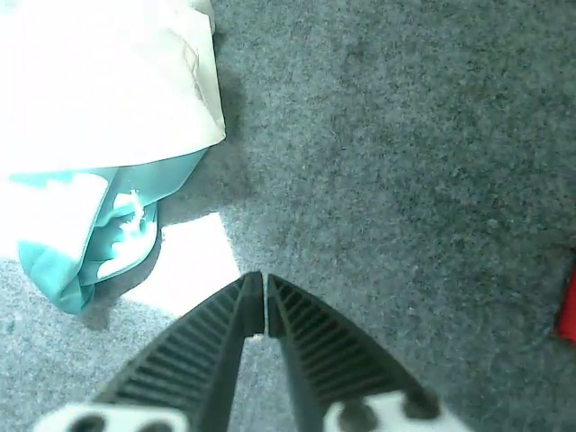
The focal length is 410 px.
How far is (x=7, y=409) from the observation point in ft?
0.963

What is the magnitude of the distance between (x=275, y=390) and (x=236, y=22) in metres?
0.262

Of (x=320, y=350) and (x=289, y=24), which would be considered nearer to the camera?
(x=320, y=350)

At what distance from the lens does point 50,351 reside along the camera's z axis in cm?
29.3

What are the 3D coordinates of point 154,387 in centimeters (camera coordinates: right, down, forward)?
(-2.7, 3.5, 8.3)

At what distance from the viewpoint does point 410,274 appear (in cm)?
27.8

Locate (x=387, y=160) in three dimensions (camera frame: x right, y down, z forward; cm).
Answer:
(7.0, -3.9, 28.2)

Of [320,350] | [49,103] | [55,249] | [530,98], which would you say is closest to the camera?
[320,350]

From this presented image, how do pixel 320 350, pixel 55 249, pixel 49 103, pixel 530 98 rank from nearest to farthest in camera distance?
pixel 320 350 < pixel 49 103 < pixel 55 249 < pixel 530 98

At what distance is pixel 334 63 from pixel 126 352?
0.252 metres

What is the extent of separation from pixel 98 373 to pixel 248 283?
21.9 centimetres

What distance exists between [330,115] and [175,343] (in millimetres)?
221

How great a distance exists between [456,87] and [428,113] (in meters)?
0.026

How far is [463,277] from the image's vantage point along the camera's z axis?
276 mm

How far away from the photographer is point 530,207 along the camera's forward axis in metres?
0.274

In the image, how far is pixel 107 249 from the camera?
10.75 inches

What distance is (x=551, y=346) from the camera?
0.270 metres

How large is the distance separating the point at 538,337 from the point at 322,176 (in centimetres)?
18.0

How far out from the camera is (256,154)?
0.288 m

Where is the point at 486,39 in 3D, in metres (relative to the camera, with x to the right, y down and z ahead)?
(0.138, -0.123, 0.281)

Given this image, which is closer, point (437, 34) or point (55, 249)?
point (55, 249)

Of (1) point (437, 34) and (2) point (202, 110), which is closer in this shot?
(2) point (202, 110)

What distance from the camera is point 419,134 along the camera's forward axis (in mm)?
282
